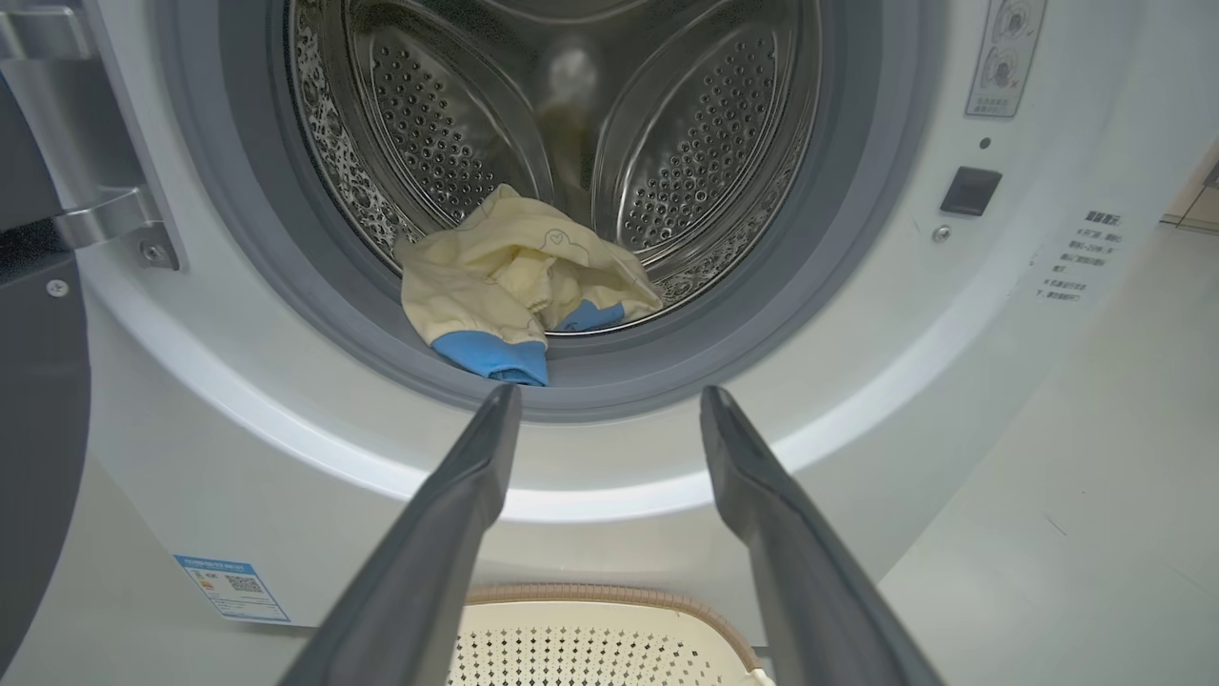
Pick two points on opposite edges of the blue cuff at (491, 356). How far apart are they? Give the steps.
Real span ≈ 7.2 cm
Endpoints: (431, 346), (546, 365)
Apparent span = √((546 − 431)² + (365 − 346)²) = 117 px
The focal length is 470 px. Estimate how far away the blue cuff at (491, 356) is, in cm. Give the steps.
Distance = focal length × real span ÷ apparent span = 470 × 7.2 ÷ 117 = 28.9 cm
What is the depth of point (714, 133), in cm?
48.7
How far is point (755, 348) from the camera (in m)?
0.26
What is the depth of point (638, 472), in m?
0.32
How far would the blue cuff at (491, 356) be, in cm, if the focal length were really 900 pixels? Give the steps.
Distance = focal length × real span ÷ apparent span = 900 × 7.2 ÷ 117 = 55.4 cm
